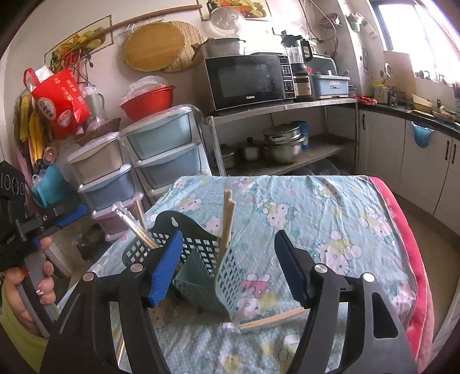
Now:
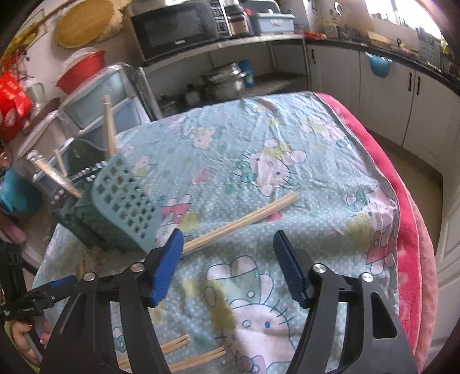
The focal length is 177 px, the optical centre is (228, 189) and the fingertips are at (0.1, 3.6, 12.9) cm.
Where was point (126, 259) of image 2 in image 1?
[203, 318]
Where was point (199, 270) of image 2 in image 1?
[275, 337]
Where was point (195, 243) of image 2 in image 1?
[277, 319]
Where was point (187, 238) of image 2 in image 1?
[270, 313]
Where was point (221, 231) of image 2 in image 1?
[298, 311]
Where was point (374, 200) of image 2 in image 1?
[402, 291]
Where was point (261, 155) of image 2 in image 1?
[328, 247]
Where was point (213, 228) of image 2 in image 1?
[292, 307]
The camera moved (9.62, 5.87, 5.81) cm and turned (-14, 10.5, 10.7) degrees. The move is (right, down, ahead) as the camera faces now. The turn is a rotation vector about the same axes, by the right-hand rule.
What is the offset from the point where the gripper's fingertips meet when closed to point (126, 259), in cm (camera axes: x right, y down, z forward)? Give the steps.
Same point in image 1: (203, 318)
Lens distortion: too large to triangulate
Estimated depth ≈ 20.9 cm
Right of the camera ≈ -14.6 cm
Down from the camera ≈ 10.1 cm
From the fingertips = (right, down, depth) - fingertips = (-14.6, 10.1, 20.9) - (0.1, 3.6, 12.9) = (-14.7, 6.5, 8.0) cm
Between the fingers? no
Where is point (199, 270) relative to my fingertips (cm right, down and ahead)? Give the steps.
Same point in image 1: (275, 337)
Lens distortion: too large to triangulate
Estimated depth ≈ 17.9 cm
Right of the camera ≈ -3.2 cm
Down from the camera ≈ 9.0 cm
From the fingertips = (right, down, depth) - fingertips = (-3.2, 9.0, 17.9) - (0.1, 3.6, 12.9) = (-3.3, 5.4, 5.0) cm
Between the fingers? no
